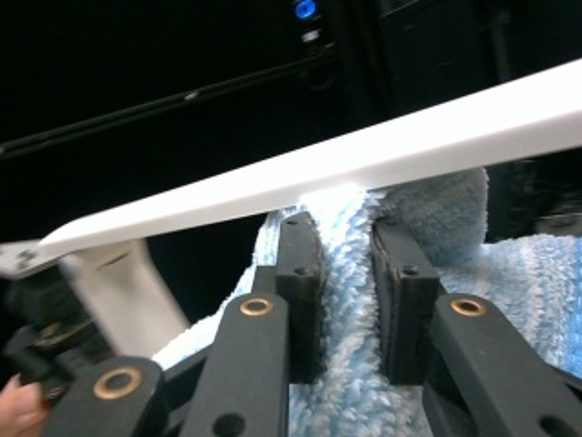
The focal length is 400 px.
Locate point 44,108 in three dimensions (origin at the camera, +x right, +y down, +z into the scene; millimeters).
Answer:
(-653, -292, 1062)

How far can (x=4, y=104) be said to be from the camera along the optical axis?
3.324 feet

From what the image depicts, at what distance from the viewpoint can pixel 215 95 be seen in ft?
4.356

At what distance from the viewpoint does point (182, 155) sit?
1.295 meters

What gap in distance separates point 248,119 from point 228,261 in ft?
1.692

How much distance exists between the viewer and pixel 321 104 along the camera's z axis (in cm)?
162.7

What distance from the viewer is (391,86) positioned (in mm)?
1628

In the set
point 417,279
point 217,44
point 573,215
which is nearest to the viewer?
point 417,279

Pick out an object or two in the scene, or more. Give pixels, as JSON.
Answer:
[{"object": "blue microfibre cloth", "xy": [428, 246]}]

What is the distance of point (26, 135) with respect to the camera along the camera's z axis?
1041mm

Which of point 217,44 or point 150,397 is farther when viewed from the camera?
point 217,44

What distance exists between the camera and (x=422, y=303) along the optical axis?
0.079 m

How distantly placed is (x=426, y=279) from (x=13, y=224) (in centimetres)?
121.3

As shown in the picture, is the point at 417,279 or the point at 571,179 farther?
the point at 571,179

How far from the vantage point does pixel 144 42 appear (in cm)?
120.5

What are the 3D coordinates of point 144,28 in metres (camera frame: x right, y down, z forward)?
(-0.442, -0.575, 1.202)

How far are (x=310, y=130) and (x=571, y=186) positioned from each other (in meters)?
1.414

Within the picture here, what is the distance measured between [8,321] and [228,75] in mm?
980
